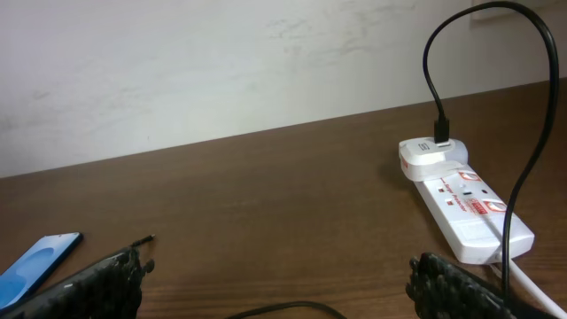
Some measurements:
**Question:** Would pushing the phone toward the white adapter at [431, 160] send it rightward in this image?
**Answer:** yes

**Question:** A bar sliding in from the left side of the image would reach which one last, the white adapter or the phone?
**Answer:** the white adapter

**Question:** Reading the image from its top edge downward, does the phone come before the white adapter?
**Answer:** no

